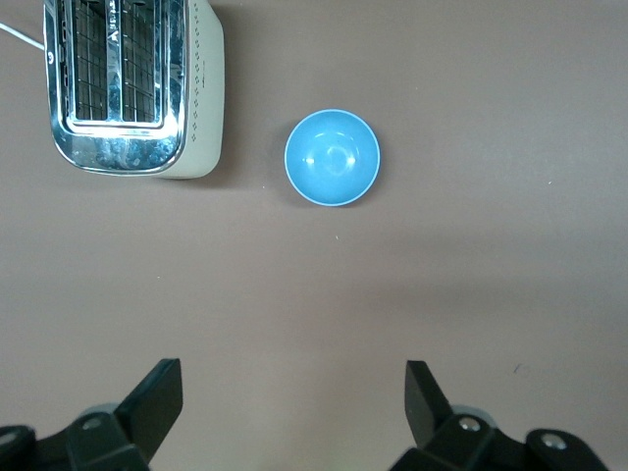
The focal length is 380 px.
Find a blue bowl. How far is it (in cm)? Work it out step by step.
Position in the image: (332, 147)
Endpoints: (332, 109), (332, 205)
Apparent size = 205 - 109 = 96 px
True size: about 13.8 cm
Distance = focal length * true size / apparent size = 380 * 13.8 / 96 = 54.6 cm
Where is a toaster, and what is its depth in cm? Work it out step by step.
Position in the image: (135, 66)
Endpoints: (48, 89), (224, 89)
Apparent size = 224 - 48 = 176 px
True size: about 20.8 cm
Distance = focal length * true size / apparent size = 380 * 20.8 / 176 = 44.9 cm
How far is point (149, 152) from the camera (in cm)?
42.1
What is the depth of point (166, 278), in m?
0.617
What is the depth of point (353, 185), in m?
0.566
